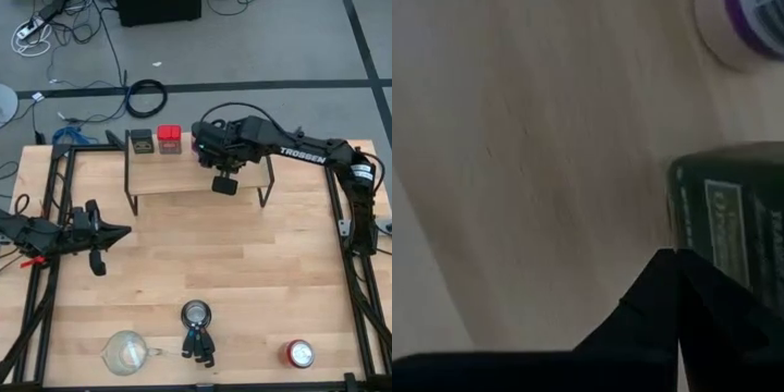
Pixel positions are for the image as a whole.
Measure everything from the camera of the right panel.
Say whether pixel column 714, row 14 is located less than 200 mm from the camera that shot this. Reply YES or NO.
YES
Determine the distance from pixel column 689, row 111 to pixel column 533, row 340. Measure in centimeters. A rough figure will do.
9
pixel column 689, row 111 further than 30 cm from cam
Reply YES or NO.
NO
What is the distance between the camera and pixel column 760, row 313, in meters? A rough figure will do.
0.07
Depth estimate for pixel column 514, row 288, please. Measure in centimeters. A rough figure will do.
13
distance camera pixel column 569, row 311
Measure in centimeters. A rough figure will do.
14
